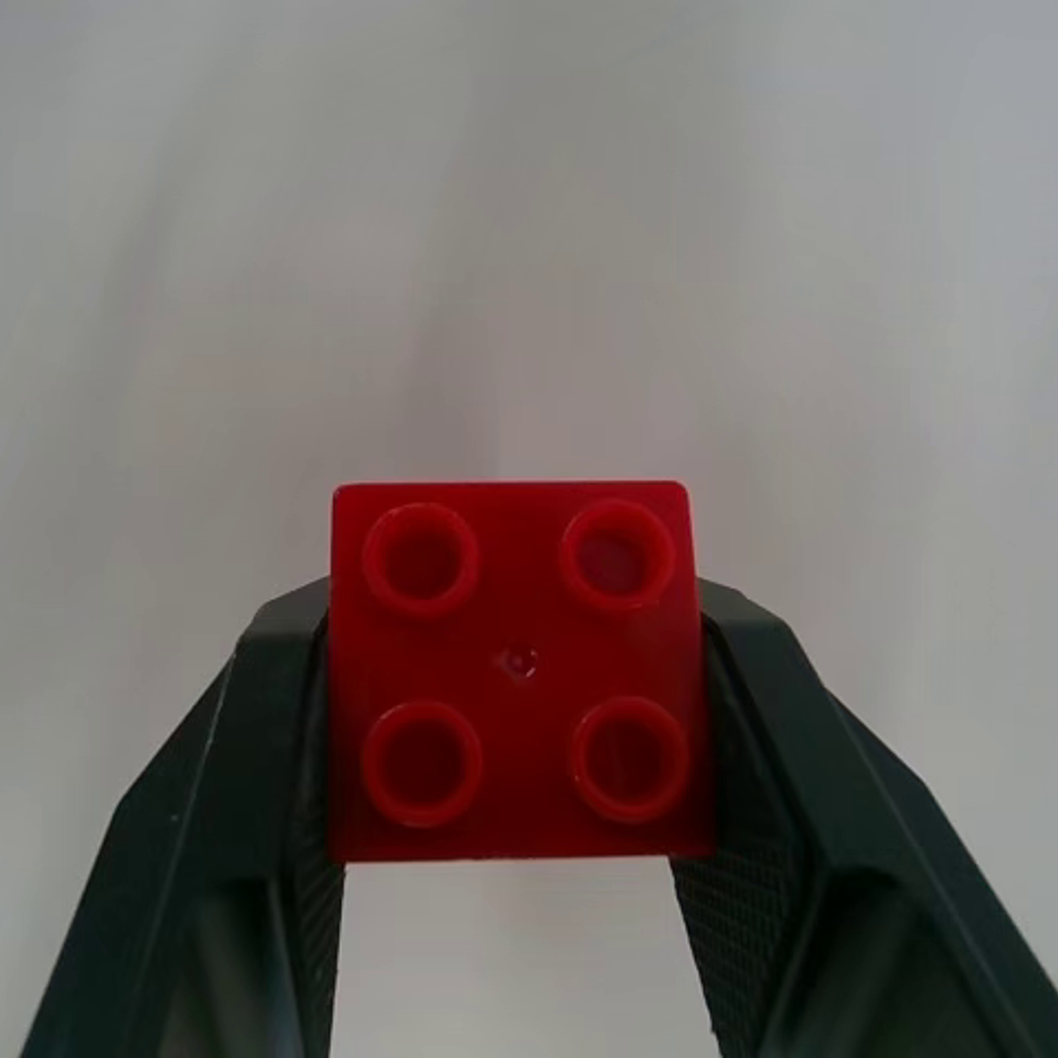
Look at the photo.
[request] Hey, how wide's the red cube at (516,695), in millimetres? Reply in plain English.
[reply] The width across the red cube at (516,695) works out to 31 mm.
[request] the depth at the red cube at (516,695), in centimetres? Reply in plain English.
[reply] The estimated depth of the red cube at (516,695) from the camera is 7 cm.
